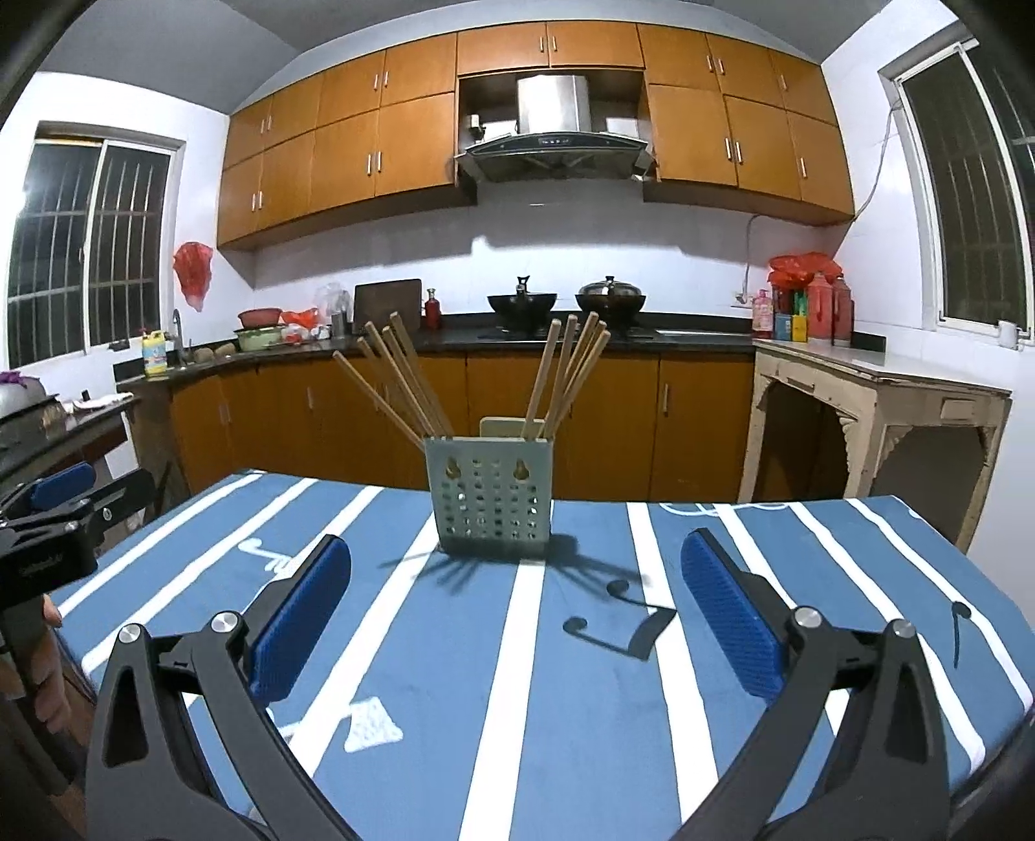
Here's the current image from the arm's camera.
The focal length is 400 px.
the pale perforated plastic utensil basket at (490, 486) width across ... 5.1 in.
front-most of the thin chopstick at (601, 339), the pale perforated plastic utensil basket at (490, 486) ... The thin chopstick.
